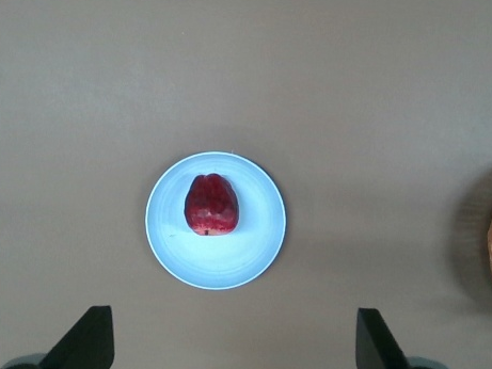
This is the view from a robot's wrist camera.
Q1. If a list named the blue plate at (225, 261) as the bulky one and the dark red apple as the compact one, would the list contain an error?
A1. no

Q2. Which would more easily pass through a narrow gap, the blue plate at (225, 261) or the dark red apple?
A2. the dark red apple

